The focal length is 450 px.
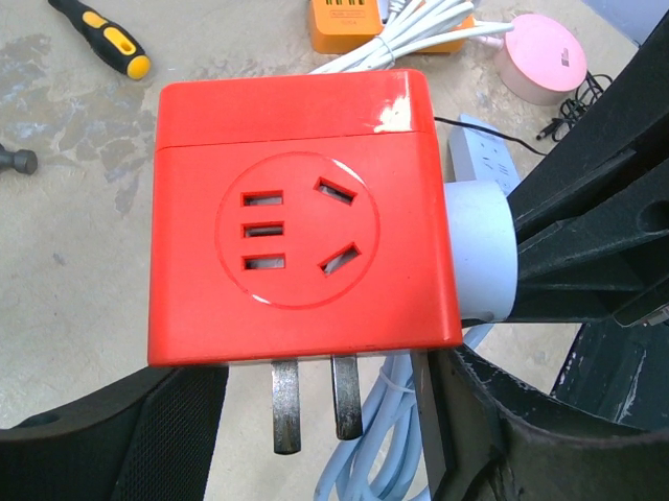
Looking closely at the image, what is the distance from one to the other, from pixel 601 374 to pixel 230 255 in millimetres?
416

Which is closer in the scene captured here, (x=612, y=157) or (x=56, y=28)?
(x=612, y=157)

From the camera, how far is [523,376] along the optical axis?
377 millimetres

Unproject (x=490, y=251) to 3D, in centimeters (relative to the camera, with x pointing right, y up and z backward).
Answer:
(3.6, 0.0, -10.2)

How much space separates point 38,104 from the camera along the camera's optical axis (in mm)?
354

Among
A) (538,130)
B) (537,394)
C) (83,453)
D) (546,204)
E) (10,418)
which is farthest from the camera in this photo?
(538,130)

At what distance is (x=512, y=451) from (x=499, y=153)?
0.407 m

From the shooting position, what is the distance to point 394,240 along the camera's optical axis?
0.273 ft

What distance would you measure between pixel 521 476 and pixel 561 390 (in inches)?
14.51

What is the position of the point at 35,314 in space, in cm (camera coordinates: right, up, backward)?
(-20.1, -4.3, -30.7)

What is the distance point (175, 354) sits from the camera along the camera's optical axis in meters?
0.079

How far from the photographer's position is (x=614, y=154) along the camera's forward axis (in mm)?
124

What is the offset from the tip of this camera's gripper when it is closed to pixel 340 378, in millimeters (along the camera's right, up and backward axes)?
(3, -4, 44)

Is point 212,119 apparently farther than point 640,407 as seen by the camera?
No

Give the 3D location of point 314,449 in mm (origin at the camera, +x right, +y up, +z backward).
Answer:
(-14, -142, -319)

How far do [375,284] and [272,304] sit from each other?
19 millimetres

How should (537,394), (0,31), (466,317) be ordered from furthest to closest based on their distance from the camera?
(0,31)
(466,317)
(537,394)

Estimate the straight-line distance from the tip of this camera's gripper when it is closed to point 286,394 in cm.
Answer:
4.6

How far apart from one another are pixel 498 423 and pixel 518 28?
514 millimetres

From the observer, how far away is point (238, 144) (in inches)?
3.49

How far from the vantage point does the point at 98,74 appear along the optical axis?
0.375m

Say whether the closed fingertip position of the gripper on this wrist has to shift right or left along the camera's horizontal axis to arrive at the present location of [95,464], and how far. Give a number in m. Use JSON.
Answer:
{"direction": "left", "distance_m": 0.035}

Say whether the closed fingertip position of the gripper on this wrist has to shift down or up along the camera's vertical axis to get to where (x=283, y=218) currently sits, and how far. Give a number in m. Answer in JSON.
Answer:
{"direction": "up", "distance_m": 0.032}

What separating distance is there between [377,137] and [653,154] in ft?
0.295

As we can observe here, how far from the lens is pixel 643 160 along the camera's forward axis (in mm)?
125

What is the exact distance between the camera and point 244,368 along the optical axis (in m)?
0.326

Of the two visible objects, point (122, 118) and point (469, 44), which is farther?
point (469, 44)
